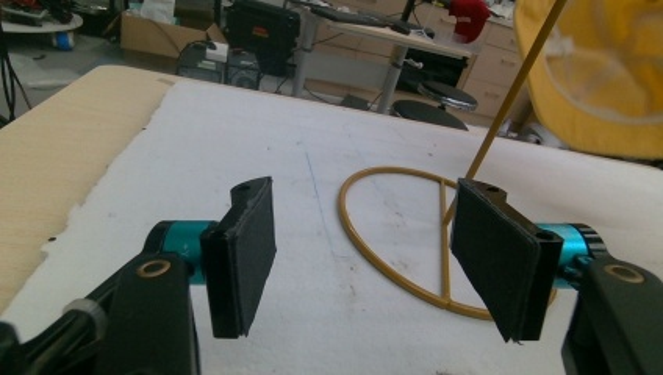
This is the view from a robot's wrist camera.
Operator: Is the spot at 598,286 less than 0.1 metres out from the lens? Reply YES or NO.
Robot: YES
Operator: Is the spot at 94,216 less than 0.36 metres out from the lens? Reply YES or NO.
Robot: YES
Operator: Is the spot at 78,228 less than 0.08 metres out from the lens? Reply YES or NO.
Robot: NO
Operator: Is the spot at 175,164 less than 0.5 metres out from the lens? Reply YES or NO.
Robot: YES
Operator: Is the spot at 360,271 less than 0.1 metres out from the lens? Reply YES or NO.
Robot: NO
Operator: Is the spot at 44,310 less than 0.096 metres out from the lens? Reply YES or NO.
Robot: NO
